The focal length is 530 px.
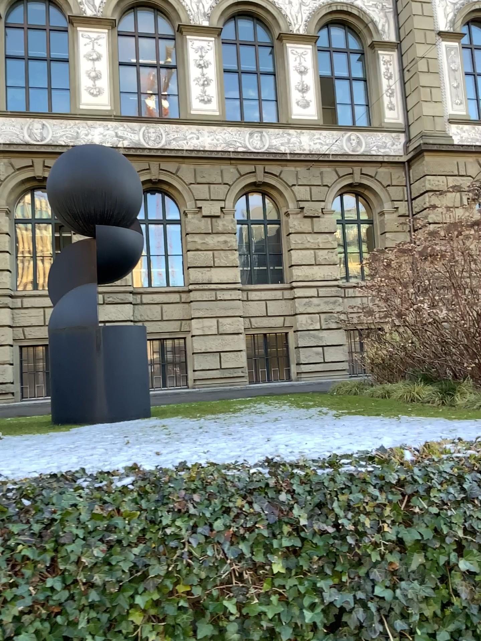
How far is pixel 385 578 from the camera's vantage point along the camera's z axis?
2.14 metres

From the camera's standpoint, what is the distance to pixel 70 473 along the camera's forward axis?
2.46 meters

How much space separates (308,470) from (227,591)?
0.62 m

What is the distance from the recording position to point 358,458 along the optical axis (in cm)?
265

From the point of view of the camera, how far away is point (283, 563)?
208 centimetres

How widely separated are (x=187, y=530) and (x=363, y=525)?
0.74 meters

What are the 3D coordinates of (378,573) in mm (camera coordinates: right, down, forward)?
(560, 1048, 2141)

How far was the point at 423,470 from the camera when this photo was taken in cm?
248

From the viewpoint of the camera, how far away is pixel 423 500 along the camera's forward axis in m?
2.34

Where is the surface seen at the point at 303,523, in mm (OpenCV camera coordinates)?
(256, 844, 2137)

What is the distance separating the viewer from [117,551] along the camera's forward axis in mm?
1979

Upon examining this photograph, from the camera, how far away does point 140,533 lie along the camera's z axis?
6.65 feet

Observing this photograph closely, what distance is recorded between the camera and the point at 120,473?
2.44 meters

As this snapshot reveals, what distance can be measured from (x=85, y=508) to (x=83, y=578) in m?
0.25

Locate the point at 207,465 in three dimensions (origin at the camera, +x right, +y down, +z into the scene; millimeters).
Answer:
(-150, 726, 2535)
